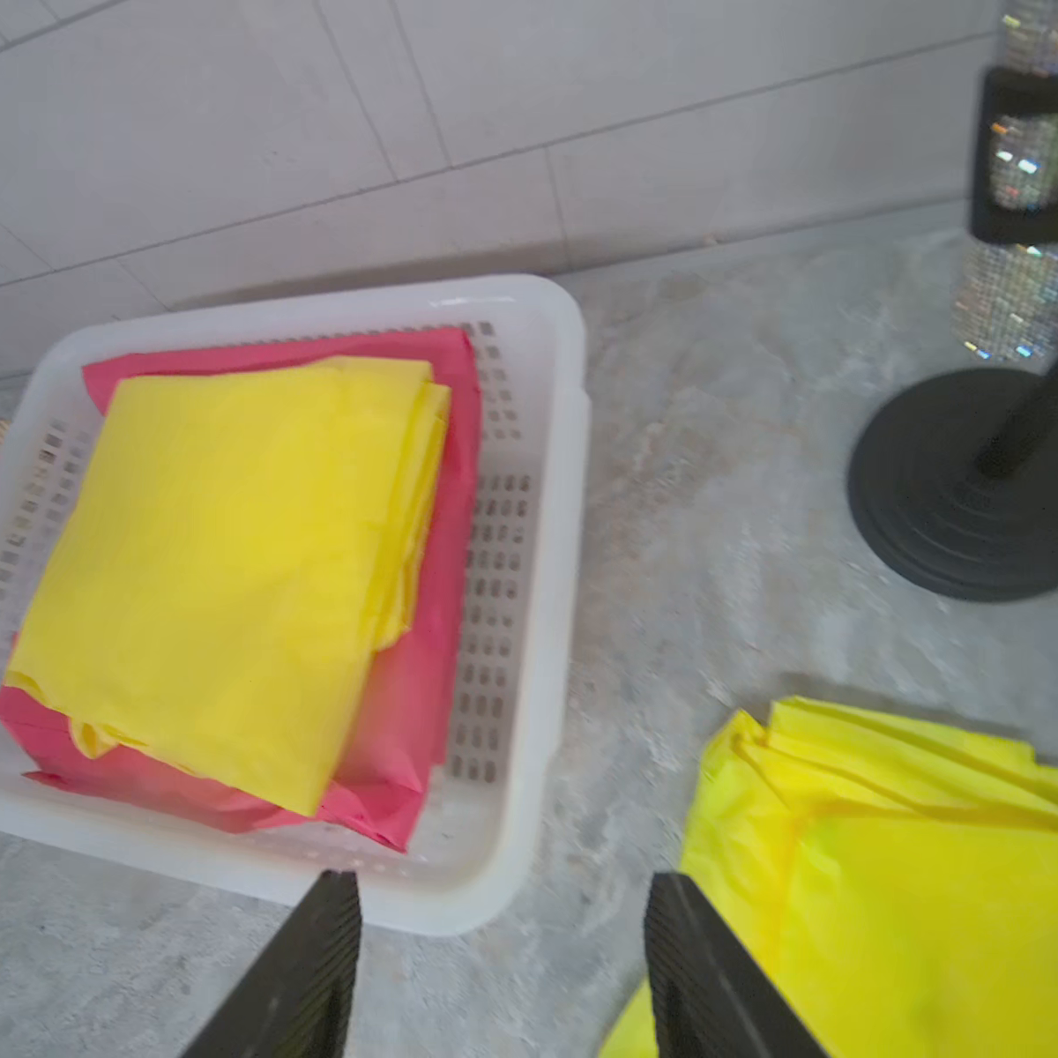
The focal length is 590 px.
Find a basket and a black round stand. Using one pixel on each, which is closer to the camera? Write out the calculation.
Basket: pixel (441, 887), depth ≈ 21.8 cm
Black round stand: pixel (987, 538), depth ≈ 28.0 cm
Compare the depths: 21.8 < 28.0
Closer: basket
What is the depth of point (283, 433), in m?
0.287
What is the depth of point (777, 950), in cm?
25.1
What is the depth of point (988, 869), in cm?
24.3
